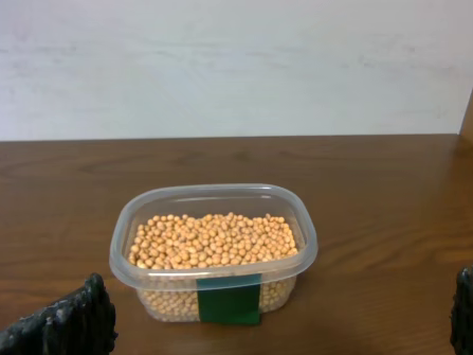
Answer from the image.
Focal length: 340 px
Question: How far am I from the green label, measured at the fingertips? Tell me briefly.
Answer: The green label sits 17.3 cm from the gripper's fingertips.

